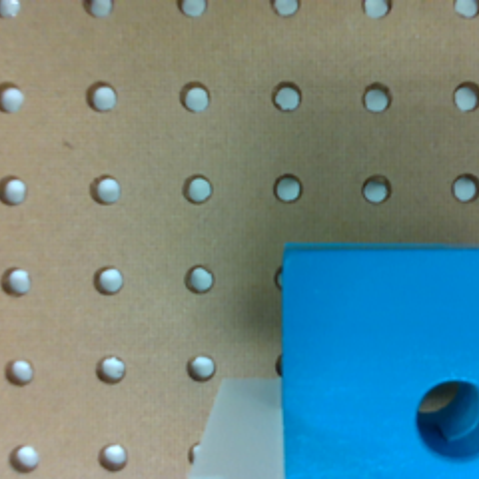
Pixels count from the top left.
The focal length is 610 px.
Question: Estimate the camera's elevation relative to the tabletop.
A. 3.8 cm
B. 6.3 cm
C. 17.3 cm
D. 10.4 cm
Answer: C

